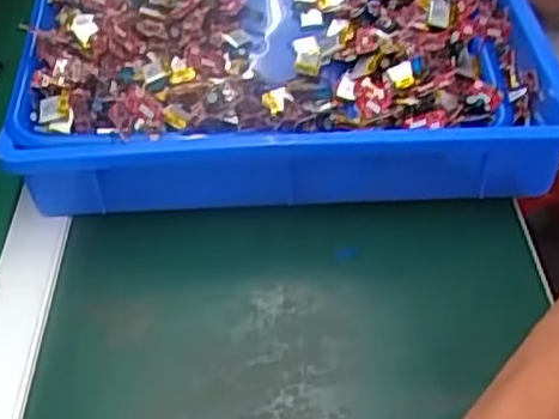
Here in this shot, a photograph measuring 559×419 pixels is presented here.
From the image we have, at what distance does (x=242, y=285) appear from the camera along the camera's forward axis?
0.518 meters

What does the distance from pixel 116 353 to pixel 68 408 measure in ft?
0.149

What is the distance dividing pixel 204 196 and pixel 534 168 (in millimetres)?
213

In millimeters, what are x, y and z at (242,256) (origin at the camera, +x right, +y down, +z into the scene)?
(-24, 31, 544)

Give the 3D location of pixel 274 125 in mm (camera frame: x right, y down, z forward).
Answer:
(-3, -55, 538)

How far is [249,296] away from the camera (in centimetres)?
50.8

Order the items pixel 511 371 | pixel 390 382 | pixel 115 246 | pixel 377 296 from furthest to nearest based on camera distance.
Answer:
pixel 115 246 → pixel 377 296 → pixel 390 382 → pixel 511 371

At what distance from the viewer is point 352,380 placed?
45.7 cm

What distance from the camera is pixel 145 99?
0.528 meters

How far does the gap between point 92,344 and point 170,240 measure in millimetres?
102

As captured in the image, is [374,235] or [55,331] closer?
[55,331]

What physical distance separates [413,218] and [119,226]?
7.84 inches

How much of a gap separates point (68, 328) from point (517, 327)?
258mm

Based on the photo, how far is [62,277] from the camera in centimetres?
52.4

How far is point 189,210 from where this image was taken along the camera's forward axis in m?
0.560

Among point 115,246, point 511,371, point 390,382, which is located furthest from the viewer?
point 115,246

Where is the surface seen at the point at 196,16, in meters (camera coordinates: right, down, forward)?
(-0.063, -0.147, 0.626)

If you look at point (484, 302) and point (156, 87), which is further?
point (156, 87)

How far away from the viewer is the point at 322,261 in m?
0.527

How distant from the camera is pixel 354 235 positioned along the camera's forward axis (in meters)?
0.535

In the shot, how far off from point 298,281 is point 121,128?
150 millimetres

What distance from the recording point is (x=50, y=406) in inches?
17.54

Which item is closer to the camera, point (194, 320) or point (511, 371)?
point (511, 371)
